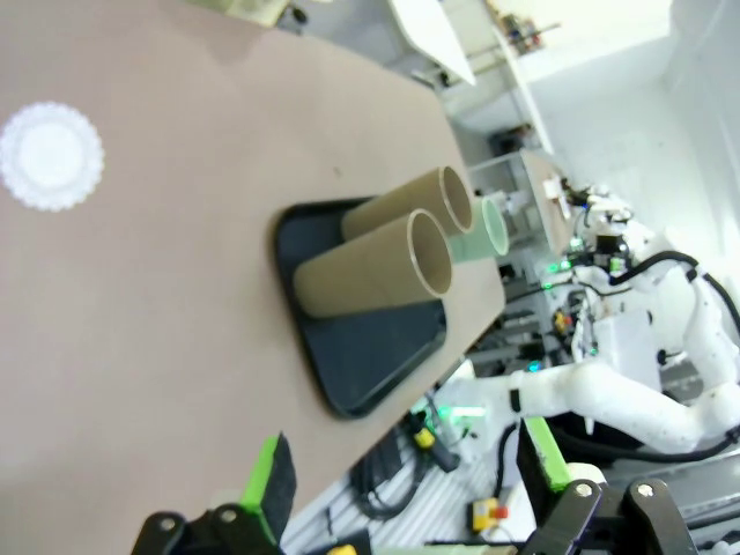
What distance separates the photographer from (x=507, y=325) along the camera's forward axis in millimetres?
2721

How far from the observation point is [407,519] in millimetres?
758

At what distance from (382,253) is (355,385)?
0.200 m

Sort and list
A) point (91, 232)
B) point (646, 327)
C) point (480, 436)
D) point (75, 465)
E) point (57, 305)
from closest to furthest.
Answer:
point (75, 465)
point (57, 305)
point (91, 232)
point (480, 436)
point (646, 327)

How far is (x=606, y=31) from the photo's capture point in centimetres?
283.9

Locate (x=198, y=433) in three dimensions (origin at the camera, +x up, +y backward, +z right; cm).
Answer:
(-12.7, -32.6, -14.6)

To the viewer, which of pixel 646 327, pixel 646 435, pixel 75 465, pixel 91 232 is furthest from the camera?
pixel 646 327

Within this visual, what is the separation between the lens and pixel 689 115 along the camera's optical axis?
3.271 metres

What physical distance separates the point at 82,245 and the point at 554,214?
8.104ft

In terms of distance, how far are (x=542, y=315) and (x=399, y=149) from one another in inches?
68.21

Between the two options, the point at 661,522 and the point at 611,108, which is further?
the point at 611,108

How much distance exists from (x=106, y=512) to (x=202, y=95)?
16.33 inches

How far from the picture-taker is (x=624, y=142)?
153.11 inches

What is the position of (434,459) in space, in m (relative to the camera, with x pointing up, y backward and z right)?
(-0.373, -0.840, 0.138)

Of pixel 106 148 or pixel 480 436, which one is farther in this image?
pixel 480 436

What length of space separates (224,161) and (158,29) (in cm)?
18.0

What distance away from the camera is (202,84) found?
41.1 centimetres

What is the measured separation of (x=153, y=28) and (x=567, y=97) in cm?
451.0

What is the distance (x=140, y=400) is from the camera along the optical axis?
29.2cm

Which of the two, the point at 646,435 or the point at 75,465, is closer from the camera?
the point at 75,465

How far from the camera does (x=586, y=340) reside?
2.408 metres

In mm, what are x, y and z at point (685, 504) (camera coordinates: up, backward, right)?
(-1702, -2262, 2435)

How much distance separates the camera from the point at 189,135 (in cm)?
38.6
